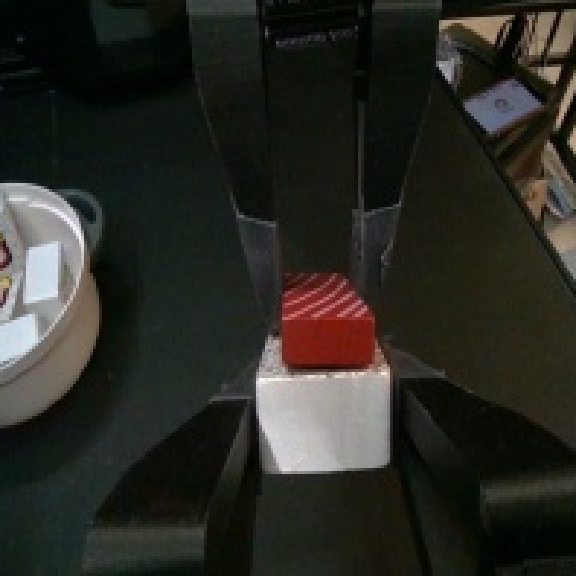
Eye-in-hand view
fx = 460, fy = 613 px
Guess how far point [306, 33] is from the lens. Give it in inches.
About 20.8 in from the camera.
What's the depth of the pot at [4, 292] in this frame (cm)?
About 31.2 cm.
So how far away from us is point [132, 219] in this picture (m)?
0.380 m, roughly.
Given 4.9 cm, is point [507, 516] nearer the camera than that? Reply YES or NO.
NO.
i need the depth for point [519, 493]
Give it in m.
Close to 0.071 m.
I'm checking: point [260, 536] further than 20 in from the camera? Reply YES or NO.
NO.
